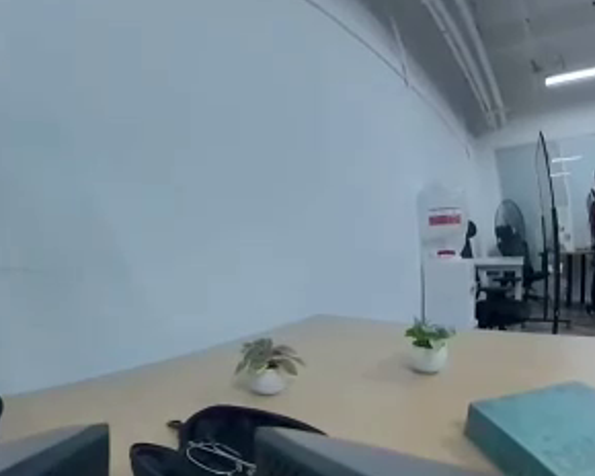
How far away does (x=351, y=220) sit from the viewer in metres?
1.388

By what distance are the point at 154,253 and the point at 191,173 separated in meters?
0.237

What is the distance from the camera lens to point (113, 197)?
1.902 ft

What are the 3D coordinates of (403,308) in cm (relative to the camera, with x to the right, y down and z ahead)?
(61.3, 38.6, 182.1)

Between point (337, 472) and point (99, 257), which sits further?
point (99, 257)

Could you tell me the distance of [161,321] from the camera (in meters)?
0.632

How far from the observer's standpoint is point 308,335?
2.544ft

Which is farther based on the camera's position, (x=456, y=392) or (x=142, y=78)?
(x=142, y=78)

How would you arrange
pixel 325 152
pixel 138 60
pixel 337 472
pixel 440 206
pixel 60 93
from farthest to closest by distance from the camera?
pixel 440 206, pixel 325 152, pixel 138 60, pixel 60 93, pixel 337 472

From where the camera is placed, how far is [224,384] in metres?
0.460

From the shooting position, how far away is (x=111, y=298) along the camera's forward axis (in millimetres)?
546

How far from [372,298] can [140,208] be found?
1.157m

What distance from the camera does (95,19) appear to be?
58.5cm

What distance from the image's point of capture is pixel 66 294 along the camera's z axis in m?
0.470

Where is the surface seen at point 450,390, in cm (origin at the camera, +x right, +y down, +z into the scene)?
(23.4, 20.9, 43.3)

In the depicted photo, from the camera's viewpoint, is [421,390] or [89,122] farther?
[89,122]

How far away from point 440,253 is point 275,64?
1.568m

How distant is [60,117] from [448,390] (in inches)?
33.44

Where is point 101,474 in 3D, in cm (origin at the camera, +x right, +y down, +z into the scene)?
(-6.1, 8.4, 7.3)

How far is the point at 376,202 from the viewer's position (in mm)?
1620

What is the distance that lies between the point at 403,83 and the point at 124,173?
2.369m

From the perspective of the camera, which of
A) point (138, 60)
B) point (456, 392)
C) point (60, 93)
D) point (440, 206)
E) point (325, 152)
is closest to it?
point (456, 392)

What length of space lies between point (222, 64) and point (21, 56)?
23.04 inches
